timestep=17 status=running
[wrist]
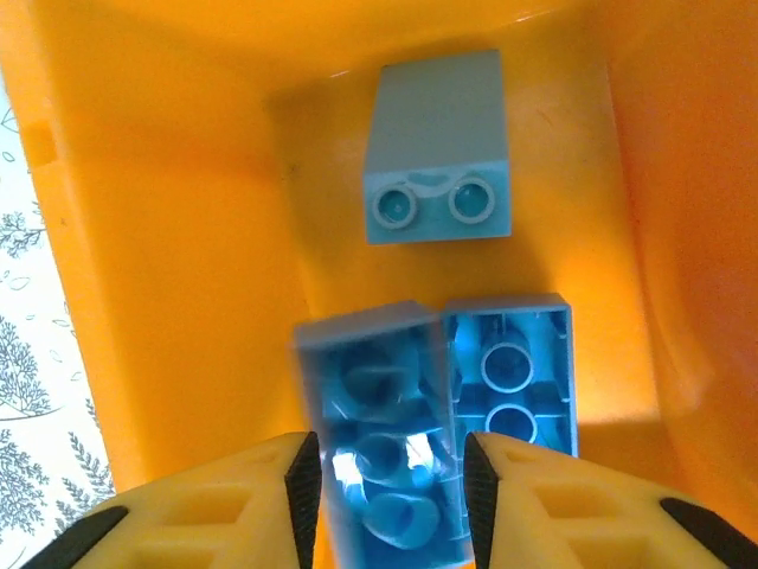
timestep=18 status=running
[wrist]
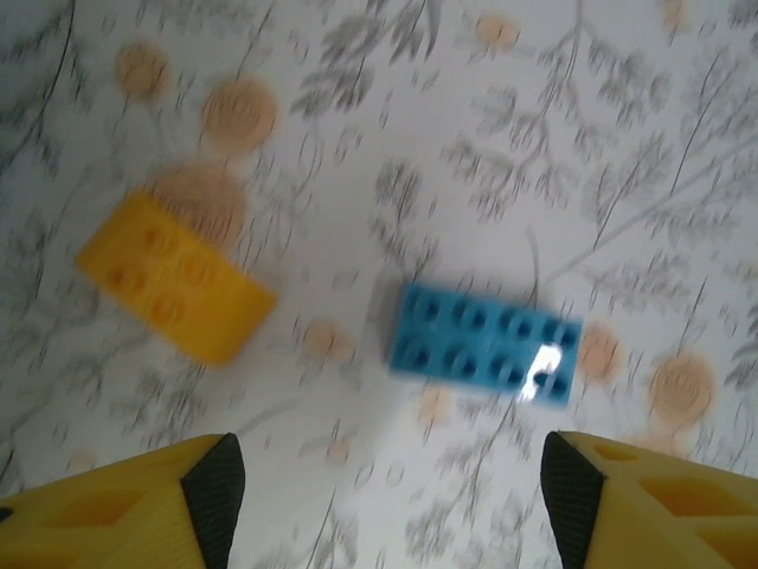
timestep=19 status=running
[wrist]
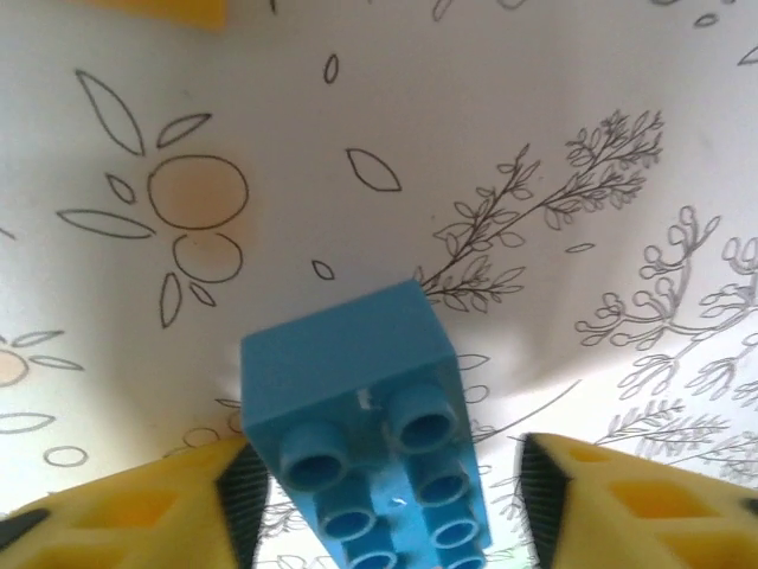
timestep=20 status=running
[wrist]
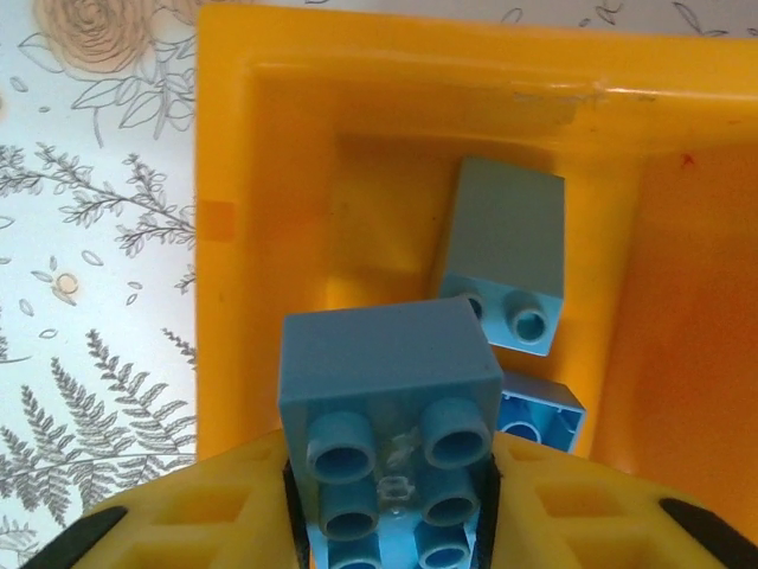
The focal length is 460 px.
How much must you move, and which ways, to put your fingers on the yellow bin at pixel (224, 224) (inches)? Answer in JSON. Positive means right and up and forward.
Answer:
{"right_in": -1.2, "up_in": 1.8, "forward_in": 0.3}
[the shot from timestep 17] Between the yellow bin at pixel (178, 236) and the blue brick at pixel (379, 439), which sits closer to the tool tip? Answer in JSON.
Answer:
{"answer": "blue brick"}
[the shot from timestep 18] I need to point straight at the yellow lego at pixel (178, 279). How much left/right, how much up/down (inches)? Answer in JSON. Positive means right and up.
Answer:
{"right_in": -2.7, "up_in": 0.4}
